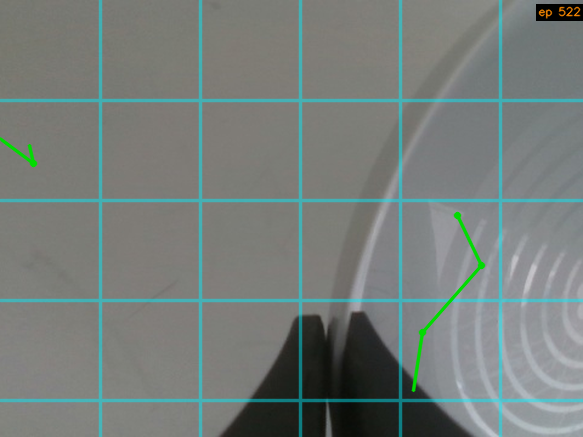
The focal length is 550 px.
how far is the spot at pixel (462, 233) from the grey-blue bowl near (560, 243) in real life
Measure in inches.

1.3 in.

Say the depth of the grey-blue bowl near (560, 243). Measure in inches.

6.0 in.

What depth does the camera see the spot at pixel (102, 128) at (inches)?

7.5 in.

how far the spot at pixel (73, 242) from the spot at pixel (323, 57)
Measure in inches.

4.4 in.

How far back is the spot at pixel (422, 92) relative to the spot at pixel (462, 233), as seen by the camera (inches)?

2.9 in.

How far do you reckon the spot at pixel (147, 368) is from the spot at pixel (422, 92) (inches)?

5.8 in.

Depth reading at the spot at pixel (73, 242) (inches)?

7.6 in.

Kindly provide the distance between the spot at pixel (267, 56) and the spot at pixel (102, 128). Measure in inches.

2.5 in.

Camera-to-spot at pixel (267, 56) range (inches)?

7.9 in.

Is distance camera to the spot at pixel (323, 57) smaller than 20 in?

Yes.

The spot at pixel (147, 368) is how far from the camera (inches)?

7.9 in.

